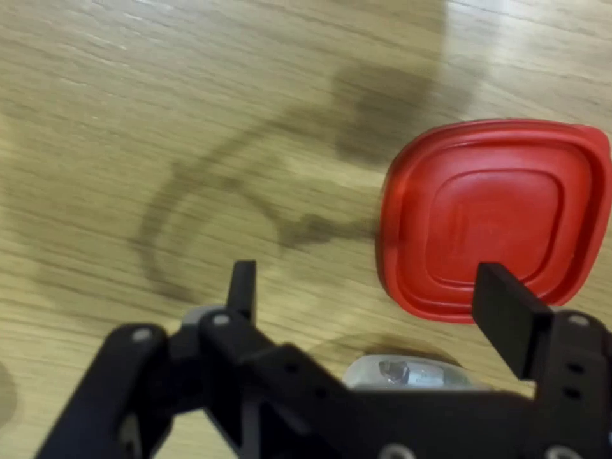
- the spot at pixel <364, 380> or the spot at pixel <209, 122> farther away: The spot at pixel <364, 380>.
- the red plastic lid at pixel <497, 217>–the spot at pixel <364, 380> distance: 11.6 cm.
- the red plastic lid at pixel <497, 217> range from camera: 25.3 cm.
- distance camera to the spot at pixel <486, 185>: 24.4 cm.
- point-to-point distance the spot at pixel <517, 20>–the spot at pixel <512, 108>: 3.9 cm.
